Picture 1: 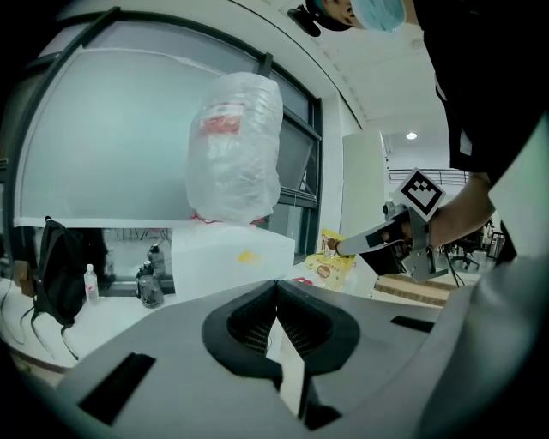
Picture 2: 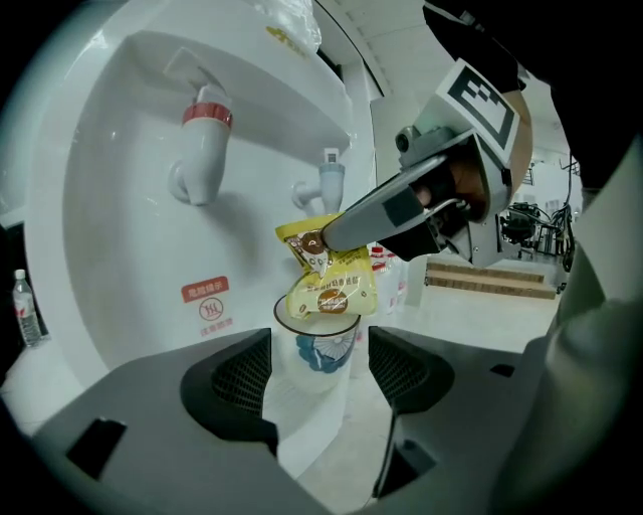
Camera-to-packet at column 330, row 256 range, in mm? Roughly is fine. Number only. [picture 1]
215

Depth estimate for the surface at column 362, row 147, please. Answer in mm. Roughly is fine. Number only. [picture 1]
1257

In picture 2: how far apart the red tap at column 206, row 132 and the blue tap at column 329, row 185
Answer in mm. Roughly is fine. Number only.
108

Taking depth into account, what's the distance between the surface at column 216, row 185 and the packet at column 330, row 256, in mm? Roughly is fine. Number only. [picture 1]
272

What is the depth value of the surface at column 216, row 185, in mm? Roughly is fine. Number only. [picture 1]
265

